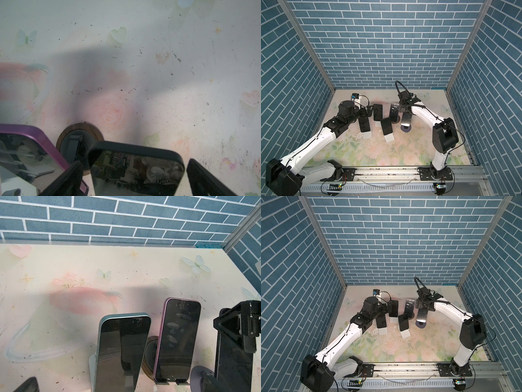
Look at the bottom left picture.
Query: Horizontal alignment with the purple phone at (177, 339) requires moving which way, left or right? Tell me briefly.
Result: The purple phone at (177, 339)? right.
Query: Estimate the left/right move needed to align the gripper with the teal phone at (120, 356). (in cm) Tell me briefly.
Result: Approximately 0.1 cm to the right.
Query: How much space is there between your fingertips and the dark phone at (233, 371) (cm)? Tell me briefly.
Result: My estimate: 29.6 cm.
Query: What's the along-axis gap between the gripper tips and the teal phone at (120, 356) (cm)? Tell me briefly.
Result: About 9.9 cm along the axis.
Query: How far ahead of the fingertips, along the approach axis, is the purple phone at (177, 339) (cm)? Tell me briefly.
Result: 15.9 cm forward.
